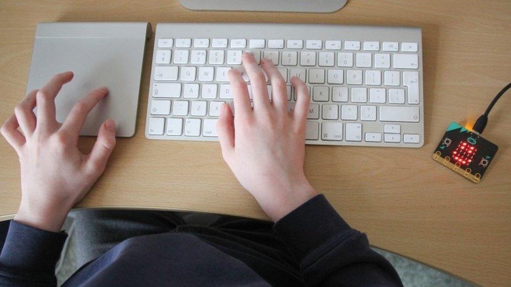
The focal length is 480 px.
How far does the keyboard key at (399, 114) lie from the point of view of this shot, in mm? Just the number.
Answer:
485
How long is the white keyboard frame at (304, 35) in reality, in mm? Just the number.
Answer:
284
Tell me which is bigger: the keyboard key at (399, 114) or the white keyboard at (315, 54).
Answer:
white keyboard
